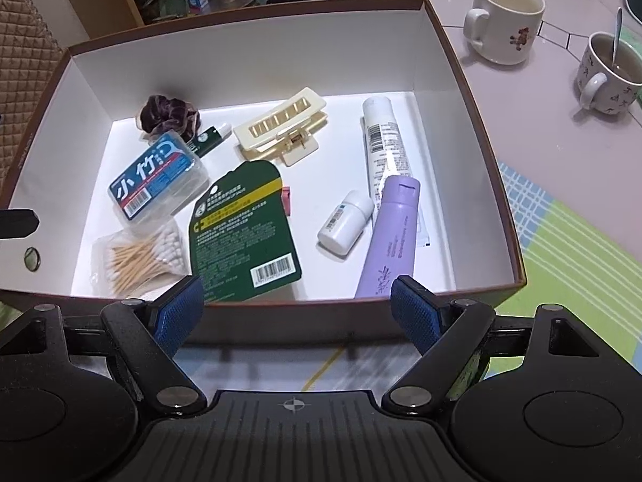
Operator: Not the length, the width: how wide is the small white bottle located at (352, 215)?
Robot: 1.0 inches
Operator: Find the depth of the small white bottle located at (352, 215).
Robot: 11.9 inches
